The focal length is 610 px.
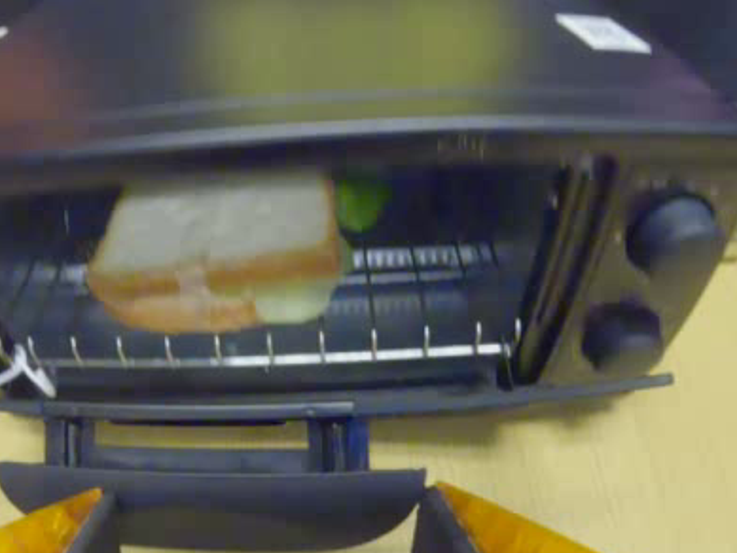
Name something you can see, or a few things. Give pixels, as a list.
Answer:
- wire rack [275,345]
- black toaster oven [304,199]

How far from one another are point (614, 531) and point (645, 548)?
2.0cm

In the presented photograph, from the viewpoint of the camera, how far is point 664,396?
0.326 meters

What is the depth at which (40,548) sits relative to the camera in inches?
4.15

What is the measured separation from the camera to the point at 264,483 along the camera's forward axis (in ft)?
0.489

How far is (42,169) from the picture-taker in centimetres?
15.6

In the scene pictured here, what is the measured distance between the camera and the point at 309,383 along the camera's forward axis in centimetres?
25.4

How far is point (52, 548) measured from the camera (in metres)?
0.107

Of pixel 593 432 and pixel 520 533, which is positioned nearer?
pixel 520 533

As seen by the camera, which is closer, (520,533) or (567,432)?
(520,533)

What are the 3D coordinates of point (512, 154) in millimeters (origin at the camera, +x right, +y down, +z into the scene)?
(41, -39, 166)

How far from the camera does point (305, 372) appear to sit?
25.4cm

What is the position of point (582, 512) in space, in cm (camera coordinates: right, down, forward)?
(10.8, 12.9, 26.2)

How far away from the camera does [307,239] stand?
22.9 cm

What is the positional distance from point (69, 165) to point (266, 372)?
134 millimetres

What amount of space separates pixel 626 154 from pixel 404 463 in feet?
0.632
